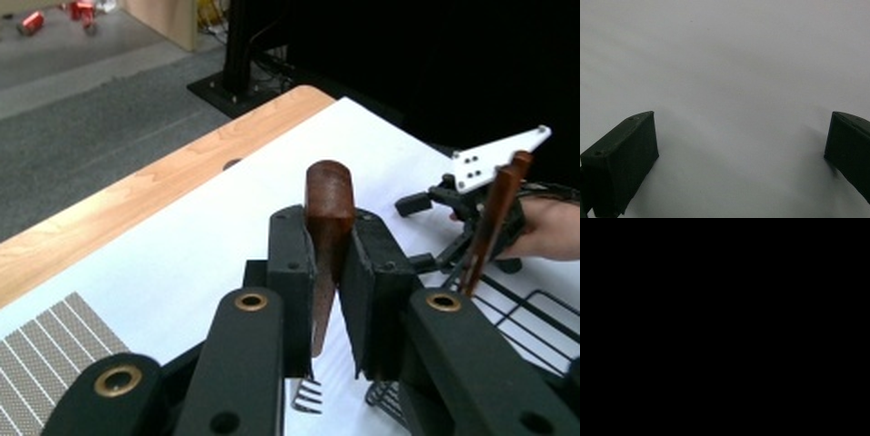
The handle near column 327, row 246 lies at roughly ten centimetres from the camera.
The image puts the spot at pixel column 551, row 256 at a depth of thirty-eight centimetres.
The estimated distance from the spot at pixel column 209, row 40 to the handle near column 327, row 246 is two hundred twenty-two centimetres.
